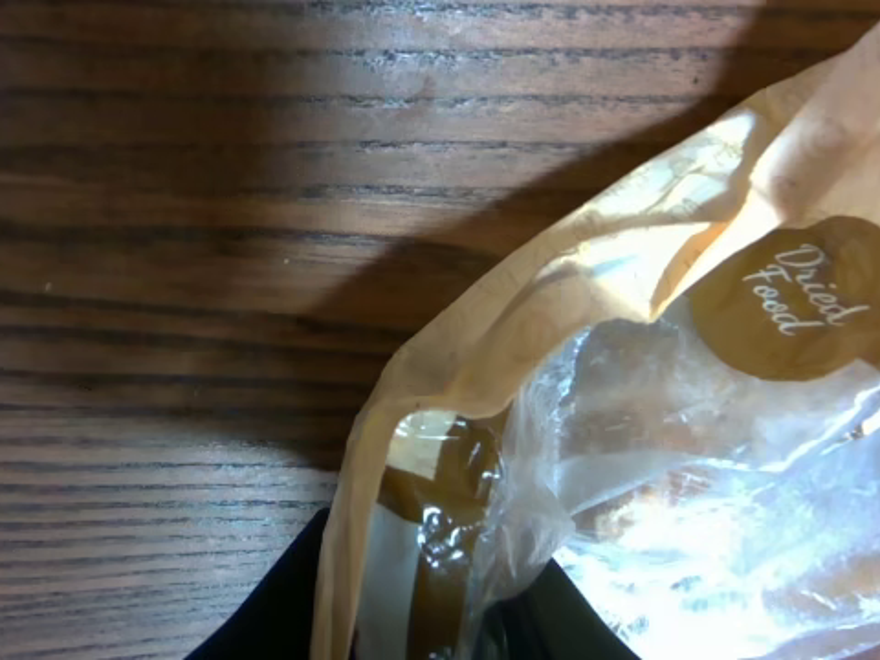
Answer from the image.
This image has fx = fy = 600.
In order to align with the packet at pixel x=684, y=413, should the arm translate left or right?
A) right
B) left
A
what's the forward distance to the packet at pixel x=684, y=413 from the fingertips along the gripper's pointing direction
1.0 cm.
